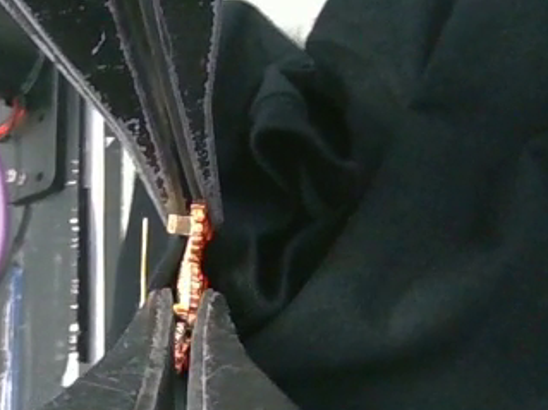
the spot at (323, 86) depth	25.6 cm.
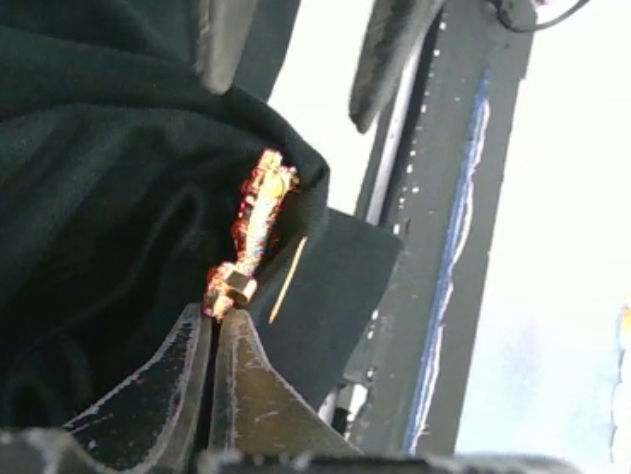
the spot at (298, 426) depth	8.3 cm.
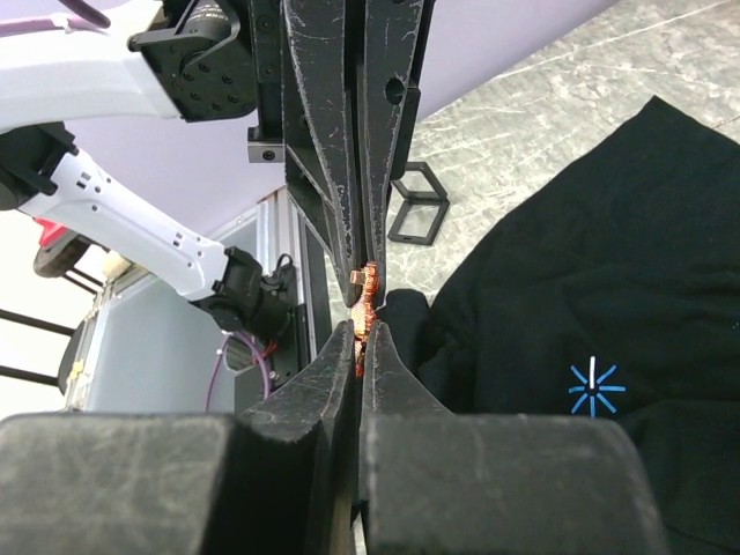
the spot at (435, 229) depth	59.3 cm.
